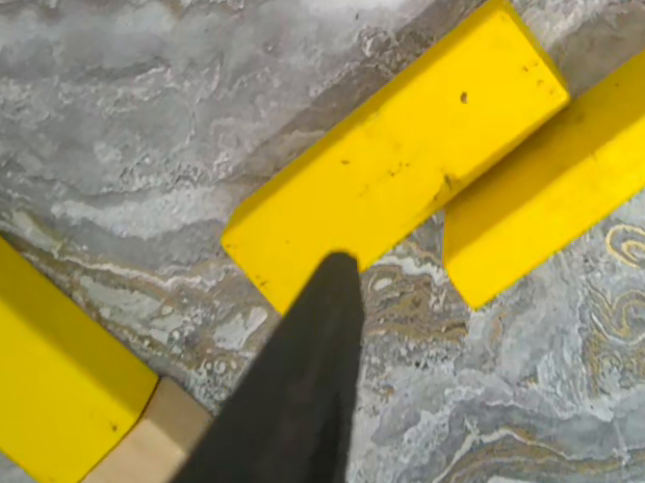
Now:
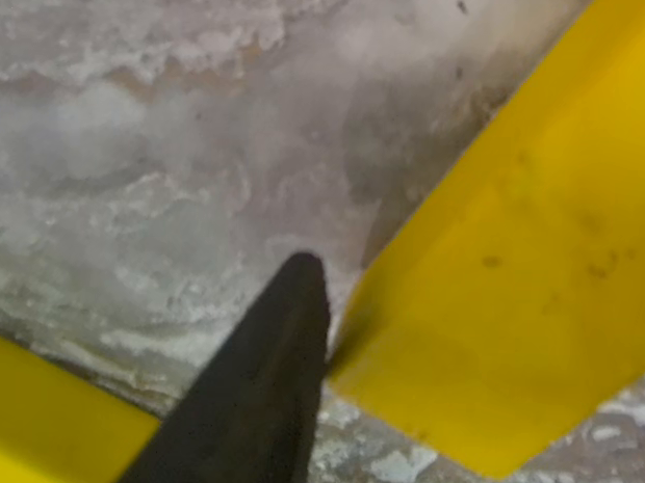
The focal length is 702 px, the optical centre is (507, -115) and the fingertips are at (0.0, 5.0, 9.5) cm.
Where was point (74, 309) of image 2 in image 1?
[44, 179]
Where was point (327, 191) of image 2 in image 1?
[264, 86]
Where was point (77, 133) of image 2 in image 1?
[122, 35]
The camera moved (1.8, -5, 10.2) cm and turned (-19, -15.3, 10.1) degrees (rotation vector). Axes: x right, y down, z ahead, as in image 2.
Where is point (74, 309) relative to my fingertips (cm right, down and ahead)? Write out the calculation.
Match in image 1: (44, 179)
Lens distortion: small
Corrected for the turn = (44, 179) rotated by (19, 15.3, -10.1) degrees = (330, -40)
Parallax in y = -40 - 309 = -349 px
Pixels from centre = -40 - (-115) = 75 px
Depth = (focal length · move down - pixels from centre · move ahead) / parallax = (702 · (-5) - 75 · 10.2) / (-349) = (-3510 - 765) / (-349) = -4275 / (-349) = 12.2 cm
Right of the camera ≈ -7.5 cm
Down from the camera ≈ 6.9 cm
Offset = (right, down, depth) - fingertips = (-7.5, 6.9, 12.2) - (0.0, 5.0, 9.5) = (-7.5, 1.9, 2.7) cm
If I closed now, would that point be between the fingertips? no
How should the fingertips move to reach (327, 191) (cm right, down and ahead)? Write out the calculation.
Match in image 1: (264, 86)
Lens distortion: small
Corrected for the turn = (264, 86) rotated by (19, 15.3, -10.1) degrees = (482, -136)
Parallax in y = -136 - 191 = -327 px
Pixels from centre = -136 - (-115) = -21 px
Depth = (focal length · move down - pixels from centre · move ahead) / parallax = (702 · (-5) - (-21) · 10.2) / (-327) = (-3510 - (-214.2)) / (-327) = -3295.8 / (-327) = 10.1 cm
Right of the camera ≈ -2.6 cm
Down from the camera ≈ 4.1 cm
Offset = (right, down, depth) - fingertips = (-2.6, 4.1, 10.1) - (0.0, 5.0, 9.5) = (-2.6, -0.9, 0.6) cm
If I closed now, would that point be between the fingertips? maybe
